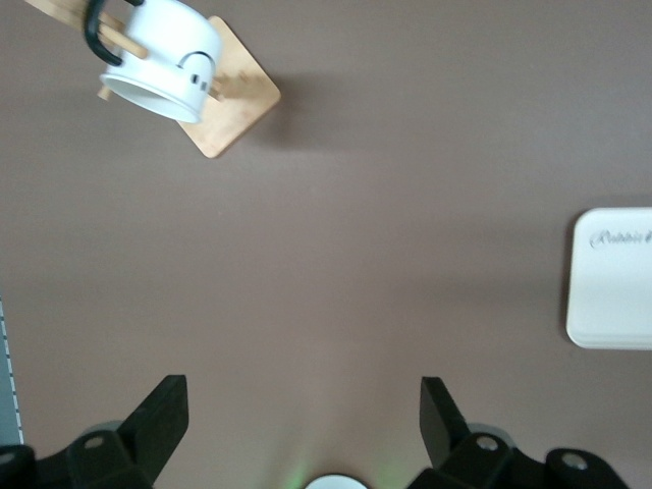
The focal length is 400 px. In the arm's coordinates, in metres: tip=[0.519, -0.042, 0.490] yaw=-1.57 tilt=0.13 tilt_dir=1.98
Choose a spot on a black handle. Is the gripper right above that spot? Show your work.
Black handle: pixel (92, 19)
Spot straight below the gripper: (359, 244)
Gap right in the picture: about -0.206 m
Gap up in the picture: about 0.232 m
Picture right, in the arm's axes = (cos(yaw), sin(yaw)) = (cos(-1.57), sin(-1.57)) = (0.001, -1.000)
Picture up, in the arm's axes = (-sin(yaw), cos(yaw)) = (1.000, 0.001)
Move = gap right * picture right + gap up * picture up = -0.206 * (0.001, -1.000) + 0.232 * (1.000, 0.001) = (0.232, 0.206) m
Goal = tip + move = (0.519, -0.042) + (0.232, 0.206) = (0.751, 0.164) m
Distance to move = sqrt(0.232^2 + 0.206^2) = 0.310 m
Lined up (within 0.02 m)? 0.310 >= 0.02, so no
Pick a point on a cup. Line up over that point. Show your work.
Cup: pixel (168, 82)
Spot straight below the gripper: (359, 244)
Gap right in the picture: about -0.158 m
Gap up in the picture: about 0.188 m
Picture right, in the arm's axes = (cos(yaw), sin(yaw)) = (cos(-1.57), sin(-1.57)) = (0.001, -1.000)
Picture up, in the arm's axes = (-sin(yaw), cos(yaw)) = (1.000, 0.001)
Move = gap right * picture right + gap up * picture up = -0.158 * (0.001, -1.000) + 0.188 * (1.000, 0.001) = (0.188, 0.158) m
Goal = tip + move = (0.519, -0.042) + (0.188, 0.158) = (0.707, 0.116) m
Distance to move = sqrt(0.188^2 + 0.158^2) = 0.246 m
Lined up to begin with (within 0.02 m)? 0.246 >= 0.02, so no
